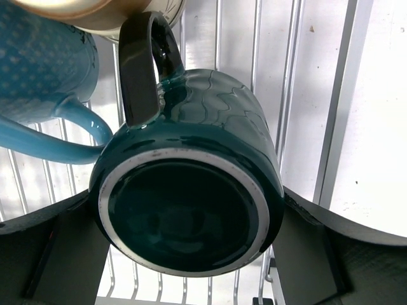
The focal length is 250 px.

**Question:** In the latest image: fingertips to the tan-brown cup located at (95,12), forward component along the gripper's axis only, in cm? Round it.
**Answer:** 2 centimeters.

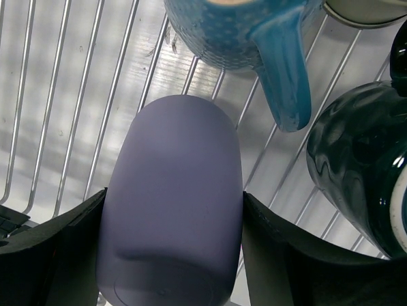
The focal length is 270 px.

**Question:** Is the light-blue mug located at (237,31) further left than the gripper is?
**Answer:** No.

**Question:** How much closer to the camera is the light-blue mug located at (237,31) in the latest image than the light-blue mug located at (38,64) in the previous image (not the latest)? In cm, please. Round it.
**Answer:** 3 centimeters.

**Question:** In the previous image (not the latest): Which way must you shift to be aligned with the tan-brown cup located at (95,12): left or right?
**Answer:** Left.

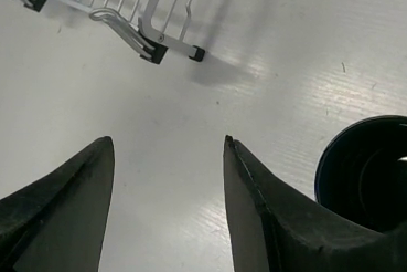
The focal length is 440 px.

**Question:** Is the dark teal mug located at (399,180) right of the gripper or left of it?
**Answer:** Right.

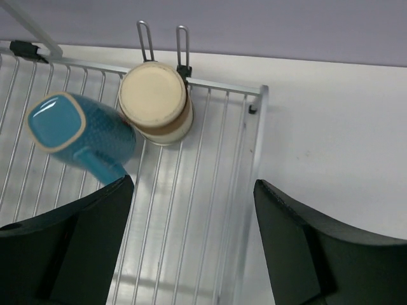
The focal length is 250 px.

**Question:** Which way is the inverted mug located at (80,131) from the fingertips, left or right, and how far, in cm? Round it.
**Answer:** 10 centimeters left.

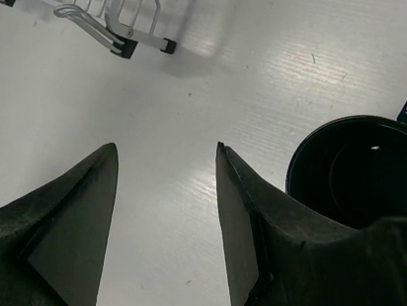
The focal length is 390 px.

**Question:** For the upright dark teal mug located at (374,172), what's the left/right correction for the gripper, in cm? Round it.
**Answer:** 15 centimeters right.

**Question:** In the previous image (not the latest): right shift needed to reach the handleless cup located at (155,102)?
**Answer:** No.

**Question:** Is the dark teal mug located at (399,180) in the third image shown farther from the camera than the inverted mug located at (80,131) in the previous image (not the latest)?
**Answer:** Yes.

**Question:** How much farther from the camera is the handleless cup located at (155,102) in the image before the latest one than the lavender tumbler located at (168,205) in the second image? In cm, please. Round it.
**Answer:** 13 centimeters.

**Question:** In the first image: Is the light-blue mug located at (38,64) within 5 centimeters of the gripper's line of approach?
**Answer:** No.

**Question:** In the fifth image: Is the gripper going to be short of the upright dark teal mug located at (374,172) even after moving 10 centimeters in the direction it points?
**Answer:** No.

